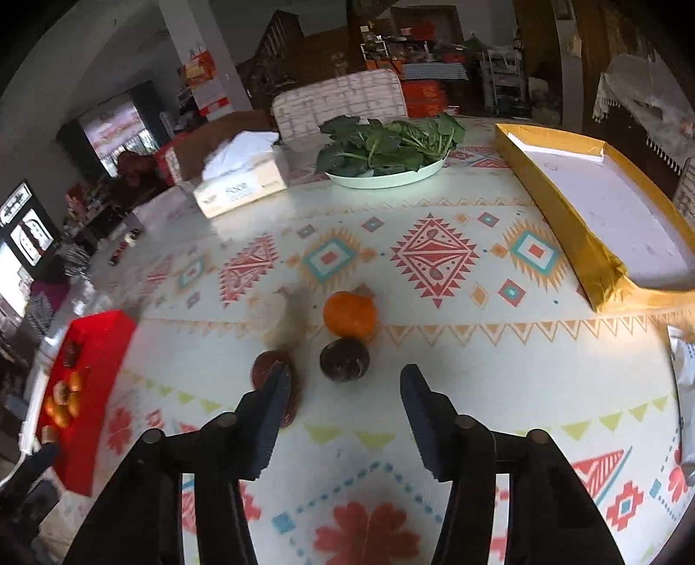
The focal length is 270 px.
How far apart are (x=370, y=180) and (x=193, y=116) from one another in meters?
2.89

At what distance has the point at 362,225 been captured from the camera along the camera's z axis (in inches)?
9.97

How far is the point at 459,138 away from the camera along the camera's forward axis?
9.90 inches

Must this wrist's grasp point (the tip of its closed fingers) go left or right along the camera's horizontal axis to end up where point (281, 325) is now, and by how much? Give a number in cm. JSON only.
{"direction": "left", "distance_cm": 4.0}

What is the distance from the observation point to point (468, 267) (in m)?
0.19

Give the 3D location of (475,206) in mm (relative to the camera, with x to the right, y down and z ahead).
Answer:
(132, -94, 232)

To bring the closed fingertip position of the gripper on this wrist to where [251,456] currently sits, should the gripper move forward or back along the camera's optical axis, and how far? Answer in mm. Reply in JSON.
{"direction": "back", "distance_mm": 67}

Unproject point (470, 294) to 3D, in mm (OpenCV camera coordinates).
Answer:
(89, -4, 173)

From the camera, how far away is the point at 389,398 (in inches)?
5.70

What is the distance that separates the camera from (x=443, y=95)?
5.294 ft

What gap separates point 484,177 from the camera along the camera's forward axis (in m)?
0.26

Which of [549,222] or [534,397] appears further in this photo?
[549,222]

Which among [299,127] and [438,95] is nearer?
[299,127]

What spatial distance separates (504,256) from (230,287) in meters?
0.25

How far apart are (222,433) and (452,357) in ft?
0.43

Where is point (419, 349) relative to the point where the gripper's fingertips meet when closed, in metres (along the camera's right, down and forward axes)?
(0.046, -0.006, 0.030)

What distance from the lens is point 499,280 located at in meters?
0.17

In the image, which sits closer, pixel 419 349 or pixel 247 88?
pixel 419 349

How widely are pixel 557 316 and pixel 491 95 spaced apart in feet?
12.45

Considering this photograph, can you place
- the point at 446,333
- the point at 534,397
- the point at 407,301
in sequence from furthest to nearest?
the point at 407,301 → the point at 446,333 → the point at 534,397

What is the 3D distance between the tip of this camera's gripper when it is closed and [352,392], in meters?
0.03

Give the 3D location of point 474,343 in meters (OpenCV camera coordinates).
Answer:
(0.081, 0.027, 0.150)

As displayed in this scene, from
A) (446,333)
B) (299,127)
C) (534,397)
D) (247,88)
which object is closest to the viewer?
(534,397)

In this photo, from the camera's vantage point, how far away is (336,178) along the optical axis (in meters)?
0.30

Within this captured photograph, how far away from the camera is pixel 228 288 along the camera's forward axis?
248 mm

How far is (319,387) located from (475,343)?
0.10 meters

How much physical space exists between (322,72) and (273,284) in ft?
11.96
